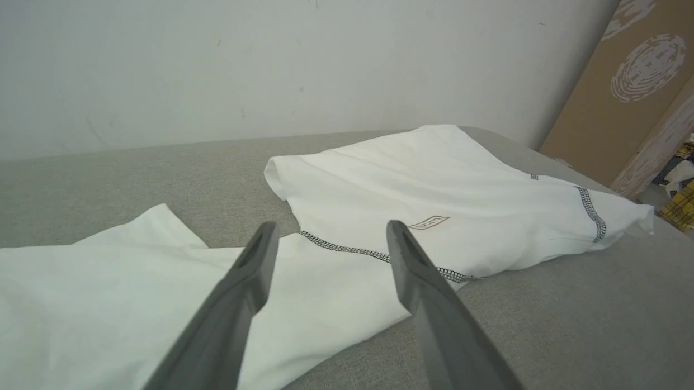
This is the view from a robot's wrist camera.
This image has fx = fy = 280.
> I need to know: is the surface at (x=265, y=361) nearer the camera than the surface at (x=452, y=192) is?
Yes.
> Which is closer to the camera if you compare the surface at (x=504, y=193) and the surface at (x=98, y=136)?
The surface at (x=504, y=193).
> What's the range from the camera to the surface at (x=324, y=115)?
~63.5 cm.
> Estimate the real-world distance between the surface at (x=452, y=192) and the surface at (x=504, y=193).
~5.9 cm.
> For this image, determine the depth of the surface at (x=544, y=16).
~71.5 cm.
> Compute the norm of the vector from the surface at (x=169, y=34) to the surface at (x=98, y=136).
~22.7 cm.
> From this vantage point, how far off is the surface at (x=169, y=34)?
~43.3 cm.
